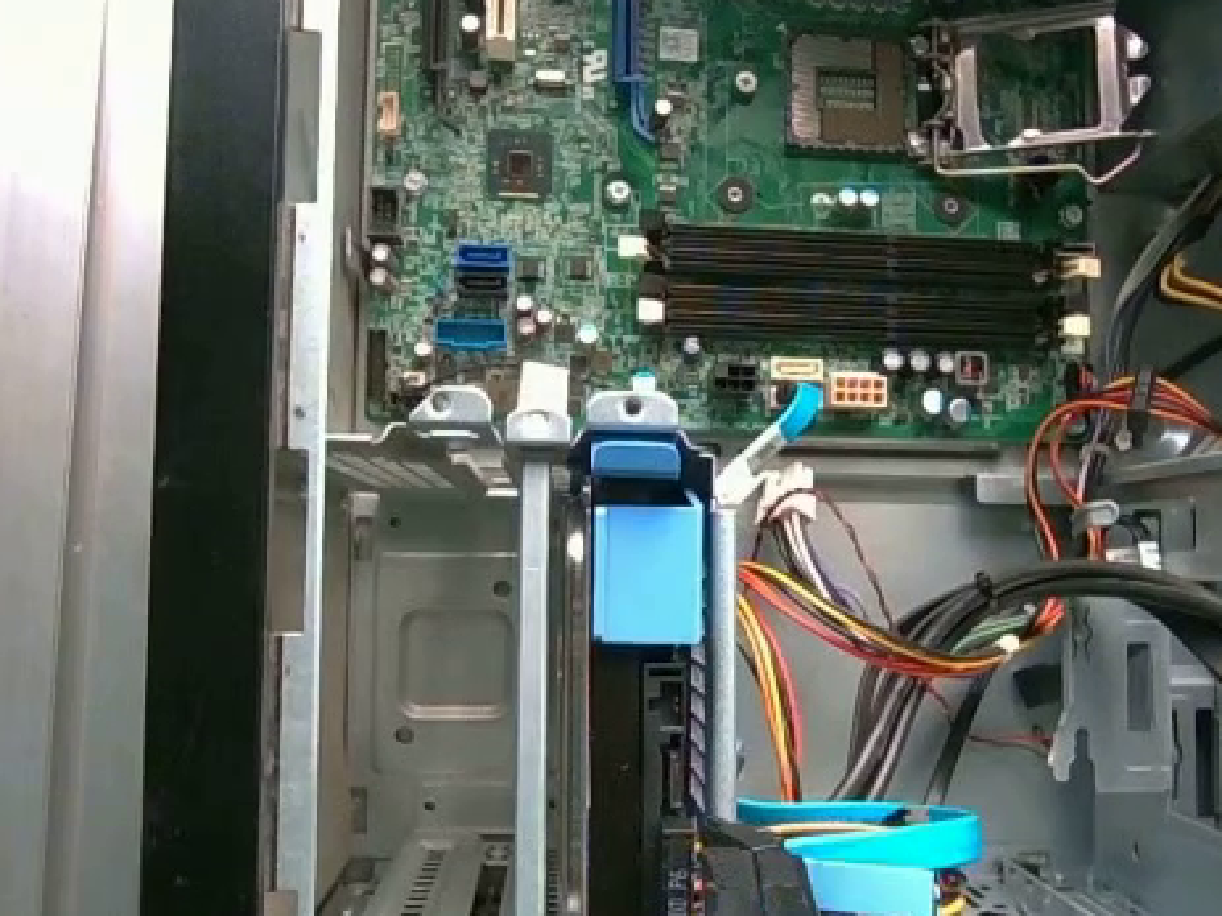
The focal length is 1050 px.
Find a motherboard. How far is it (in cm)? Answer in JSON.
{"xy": [713, 151], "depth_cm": 34.8}
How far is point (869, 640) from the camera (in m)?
0.286
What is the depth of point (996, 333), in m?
0.350
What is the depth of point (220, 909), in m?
0.170
